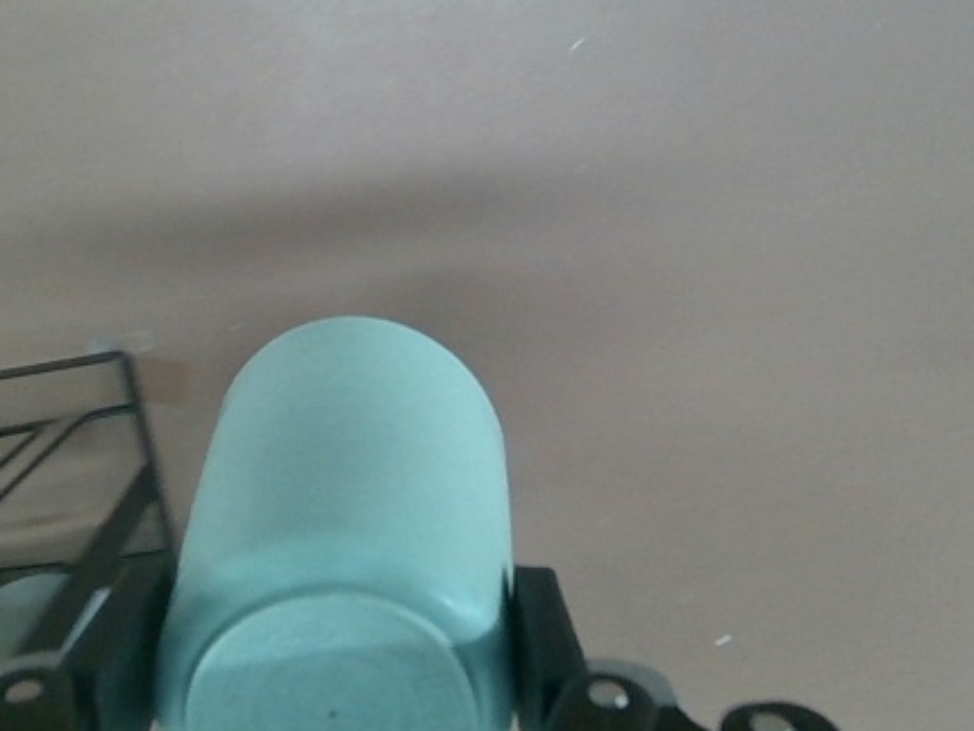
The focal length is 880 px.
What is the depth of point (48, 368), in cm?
43.0
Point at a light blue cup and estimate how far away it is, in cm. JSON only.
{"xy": [337, 650], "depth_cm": 12.7}
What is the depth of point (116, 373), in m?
0.43
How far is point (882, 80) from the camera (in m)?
0.41
